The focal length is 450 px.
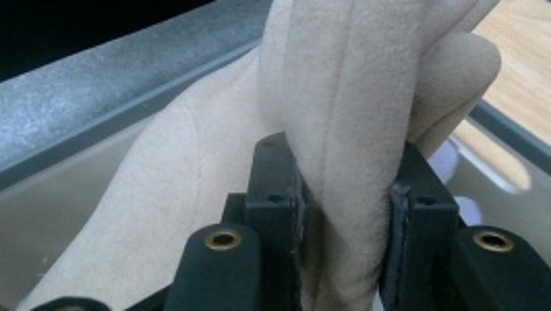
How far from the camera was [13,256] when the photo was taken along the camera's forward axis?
0.232m

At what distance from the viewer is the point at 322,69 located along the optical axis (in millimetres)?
81

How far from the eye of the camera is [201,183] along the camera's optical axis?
11.3 cm

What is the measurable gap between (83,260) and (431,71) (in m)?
0.094

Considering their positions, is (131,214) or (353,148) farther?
(131,214)

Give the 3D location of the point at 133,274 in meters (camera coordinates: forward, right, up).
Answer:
(0.107, -0.033, -0.028)

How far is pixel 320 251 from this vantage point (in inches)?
3.50

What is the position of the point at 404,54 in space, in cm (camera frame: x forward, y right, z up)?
(7.7, 2.2, 1.7)

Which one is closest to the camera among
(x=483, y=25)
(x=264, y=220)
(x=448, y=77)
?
(x=264, y=220)

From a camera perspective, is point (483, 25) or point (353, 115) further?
point (483, 25)

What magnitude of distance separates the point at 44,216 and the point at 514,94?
1.015 feet

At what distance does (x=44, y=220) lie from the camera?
23.2 centimetres

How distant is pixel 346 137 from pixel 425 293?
0.030 meters

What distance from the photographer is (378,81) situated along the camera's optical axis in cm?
7.8

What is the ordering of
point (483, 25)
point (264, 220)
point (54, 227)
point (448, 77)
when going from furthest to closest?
point (483, 25) > point (54, 227) > point (448, 77) > point (264, 220)

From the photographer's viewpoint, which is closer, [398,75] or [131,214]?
[398,75]

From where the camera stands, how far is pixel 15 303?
24.1 centimetres

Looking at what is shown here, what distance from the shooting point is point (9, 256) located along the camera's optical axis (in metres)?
0.231

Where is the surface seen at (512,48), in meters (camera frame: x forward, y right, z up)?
(0.344, 0.185, 0.083)

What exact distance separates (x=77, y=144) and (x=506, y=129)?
0.199m

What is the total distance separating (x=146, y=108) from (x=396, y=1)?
177 mm

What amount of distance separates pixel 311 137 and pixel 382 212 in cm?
1.9

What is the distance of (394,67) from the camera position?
0.254 feet
